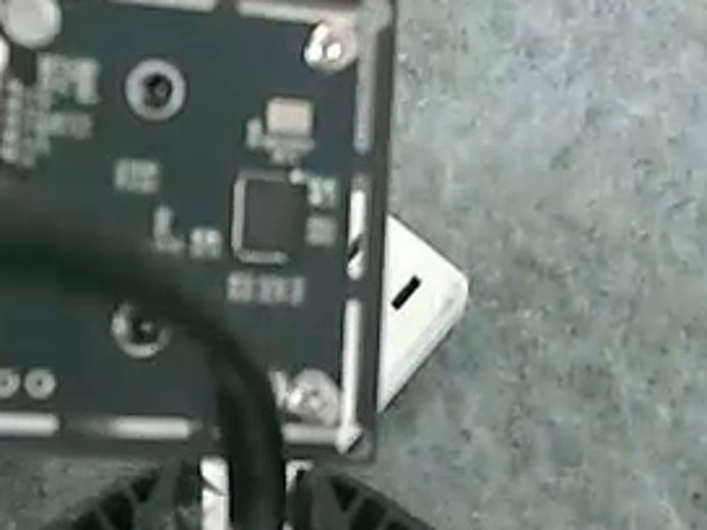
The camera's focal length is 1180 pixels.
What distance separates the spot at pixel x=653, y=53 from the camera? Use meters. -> 0.243 m.
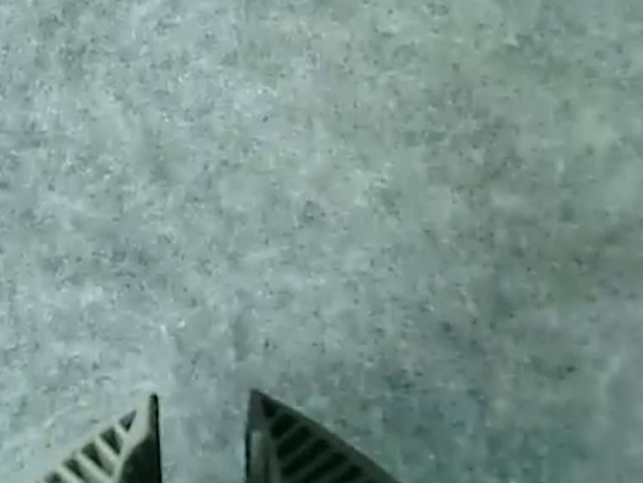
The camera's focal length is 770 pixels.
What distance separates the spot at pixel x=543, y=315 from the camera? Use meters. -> 0.159 m.
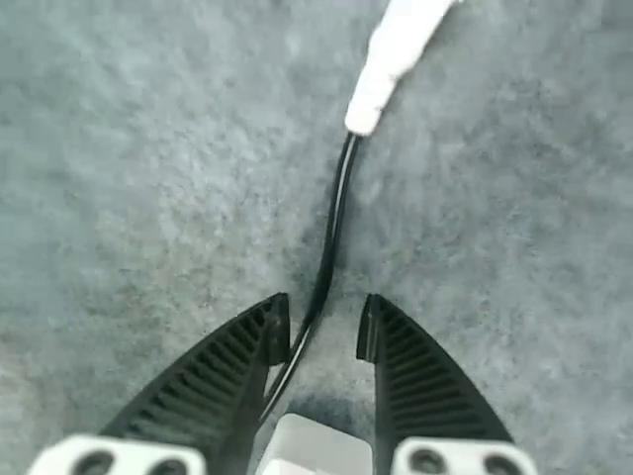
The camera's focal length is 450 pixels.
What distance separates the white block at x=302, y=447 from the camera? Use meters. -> 0.126 m.
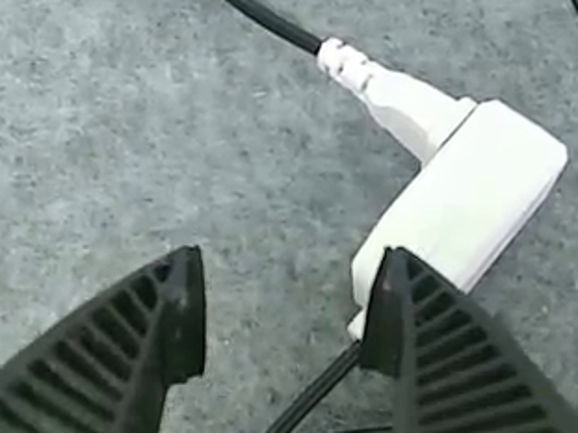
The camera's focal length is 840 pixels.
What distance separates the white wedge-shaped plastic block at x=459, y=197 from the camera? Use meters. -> 0.167 m.
